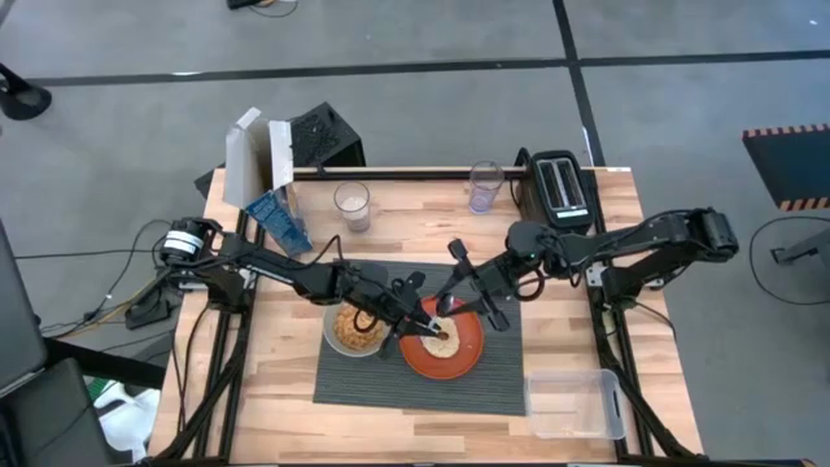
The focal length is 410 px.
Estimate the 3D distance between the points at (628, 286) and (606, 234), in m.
0.23
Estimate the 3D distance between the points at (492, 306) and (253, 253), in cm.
42.5
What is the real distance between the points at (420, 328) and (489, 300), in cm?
16.1
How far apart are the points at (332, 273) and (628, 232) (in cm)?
53.4
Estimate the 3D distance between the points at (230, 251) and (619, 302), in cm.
79.5
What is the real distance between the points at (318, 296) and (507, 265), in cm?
35.3
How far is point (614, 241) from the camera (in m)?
0.70
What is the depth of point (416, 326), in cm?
81.7
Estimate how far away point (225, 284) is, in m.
0.87
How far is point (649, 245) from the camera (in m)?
0.68
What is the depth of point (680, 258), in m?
0.74
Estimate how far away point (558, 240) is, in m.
0.74
